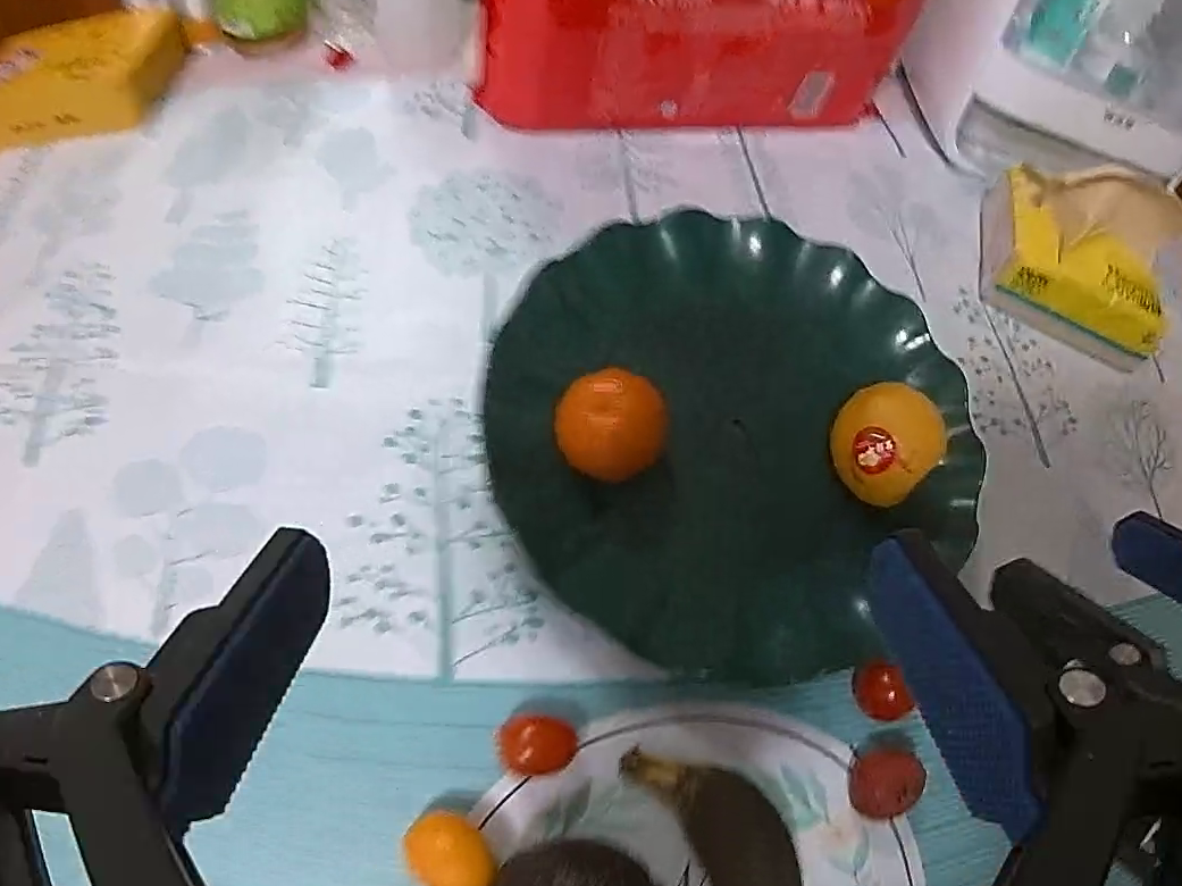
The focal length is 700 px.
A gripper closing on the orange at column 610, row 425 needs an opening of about 4.6 cm.
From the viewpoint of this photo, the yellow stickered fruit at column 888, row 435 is 27.6 cm away.
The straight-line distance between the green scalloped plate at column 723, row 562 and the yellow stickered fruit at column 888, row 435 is 8.8 cm.
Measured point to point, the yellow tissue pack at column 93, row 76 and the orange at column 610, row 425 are 43.1 cm apart.
